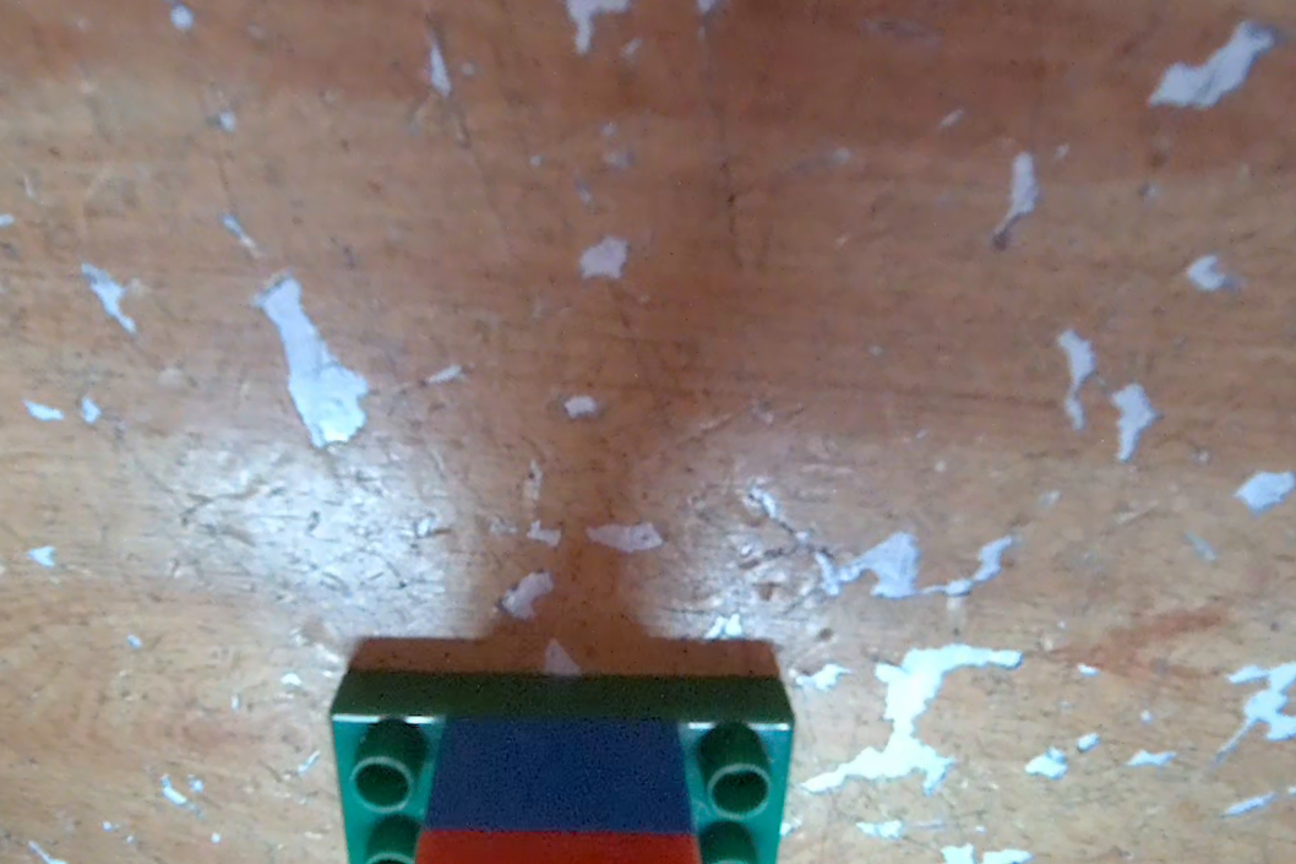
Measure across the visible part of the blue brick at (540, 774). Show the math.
Actual span ≈ 3.2 cm
Edge pixels: (431, 774), (688, 776)
Apparent span = √((688 − 431)² + (776 − 774)²) = 257 px
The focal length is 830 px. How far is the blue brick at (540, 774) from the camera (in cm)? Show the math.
Depth = focal length × actual span / apparent span = 830 × 3.2 / 257 = 10.3 cm
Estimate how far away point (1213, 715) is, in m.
0.121
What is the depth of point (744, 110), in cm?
8.8
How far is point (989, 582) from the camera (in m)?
0.112
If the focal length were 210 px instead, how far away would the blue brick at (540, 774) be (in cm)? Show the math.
Depth = focal length × actual span / apparent span = 210 × 3.2 / 257 = 2.6 cm
